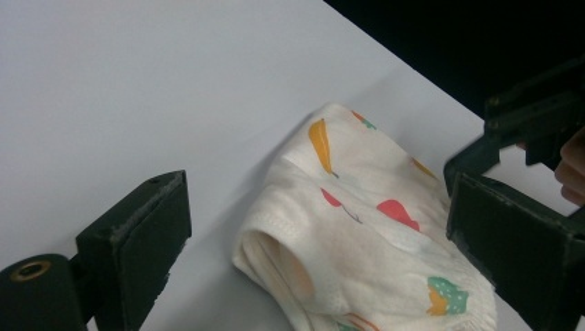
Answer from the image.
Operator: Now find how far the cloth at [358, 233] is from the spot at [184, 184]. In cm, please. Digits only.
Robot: 7.8
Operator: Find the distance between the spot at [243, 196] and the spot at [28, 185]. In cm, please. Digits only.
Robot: 9.5
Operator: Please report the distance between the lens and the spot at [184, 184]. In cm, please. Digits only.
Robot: 9.3
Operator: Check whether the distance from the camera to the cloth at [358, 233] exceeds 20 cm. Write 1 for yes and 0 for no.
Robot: 0
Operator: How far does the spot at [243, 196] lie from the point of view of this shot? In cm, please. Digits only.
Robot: 16.7
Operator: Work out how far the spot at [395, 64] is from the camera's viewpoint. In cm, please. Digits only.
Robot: 38.2
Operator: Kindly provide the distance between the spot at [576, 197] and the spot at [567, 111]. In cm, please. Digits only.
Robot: 8.3
